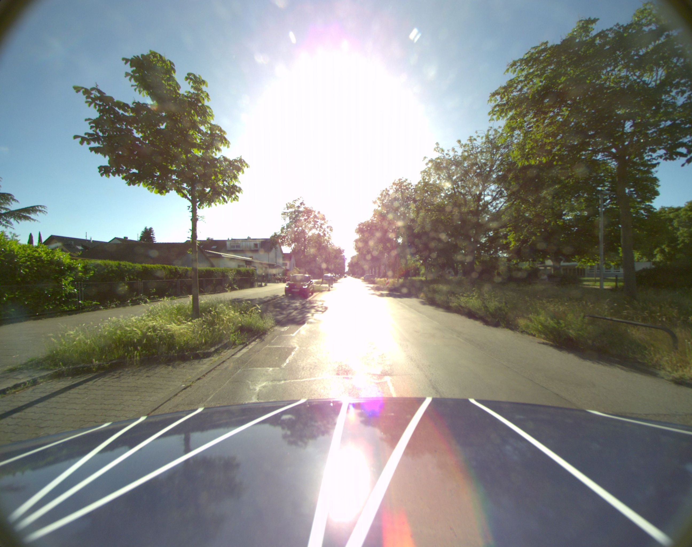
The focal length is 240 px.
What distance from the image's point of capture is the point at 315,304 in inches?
529

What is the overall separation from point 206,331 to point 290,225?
60.2 feet

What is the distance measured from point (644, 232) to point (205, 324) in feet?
104

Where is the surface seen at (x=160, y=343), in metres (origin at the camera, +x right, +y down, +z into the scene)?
(-3.64, 1.30, 4.74)

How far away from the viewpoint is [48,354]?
4147 millimetres

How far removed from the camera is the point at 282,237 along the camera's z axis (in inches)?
870

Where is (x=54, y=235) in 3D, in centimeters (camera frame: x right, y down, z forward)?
(-6718, -930, 5579)

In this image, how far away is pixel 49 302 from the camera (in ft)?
25.3

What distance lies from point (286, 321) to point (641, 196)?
26.2 metres

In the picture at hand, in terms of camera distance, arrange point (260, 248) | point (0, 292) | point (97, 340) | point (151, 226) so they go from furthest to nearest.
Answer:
1. point (151, 226)
2. point (260, 248)
3. point (0, 292)
4. point (97, 340)

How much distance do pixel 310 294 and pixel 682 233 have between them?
112ft

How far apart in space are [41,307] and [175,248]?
16467mm

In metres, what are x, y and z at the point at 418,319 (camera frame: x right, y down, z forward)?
(2.53, 1.54, 8.60)

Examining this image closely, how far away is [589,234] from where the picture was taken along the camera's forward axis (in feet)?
58.0

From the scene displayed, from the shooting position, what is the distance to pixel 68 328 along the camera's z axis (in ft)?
22.3

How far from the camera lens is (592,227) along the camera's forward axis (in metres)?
17.3

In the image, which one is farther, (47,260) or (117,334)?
(47,260)

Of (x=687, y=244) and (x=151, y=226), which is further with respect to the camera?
(x=151, y=226)

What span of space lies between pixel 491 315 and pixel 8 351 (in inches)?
471

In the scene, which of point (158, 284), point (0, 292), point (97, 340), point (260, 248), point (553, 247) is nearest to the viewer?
point (97, 340)

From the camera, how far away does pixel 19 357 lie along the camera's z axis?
14.9 ft

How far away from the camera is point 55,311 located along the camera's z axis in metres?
8.25

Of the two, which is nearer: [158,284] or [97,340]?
[97,340]
